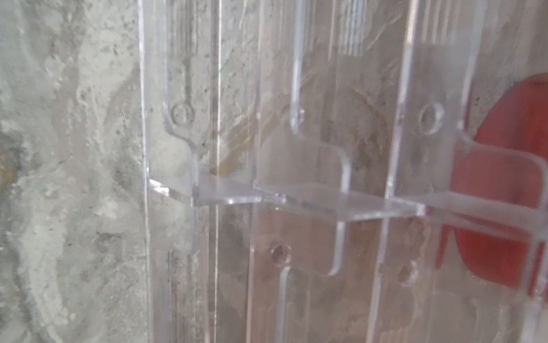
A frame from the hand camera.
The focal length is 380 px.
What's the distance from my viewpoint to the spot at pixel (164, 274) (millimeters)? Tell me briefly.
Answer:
119 millimeters, roughly.
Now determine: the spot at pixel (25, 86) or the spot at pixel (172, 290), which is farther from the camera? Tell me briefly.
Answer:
The spot at pixel (172, 290), by depth.
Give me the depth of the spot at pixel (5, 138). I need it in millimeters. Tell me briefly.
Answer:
Estimated at 91 millimeters.
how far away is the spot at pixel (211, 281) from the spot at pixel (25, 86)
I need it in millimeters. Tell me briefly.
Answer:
roughly 80 millimeters
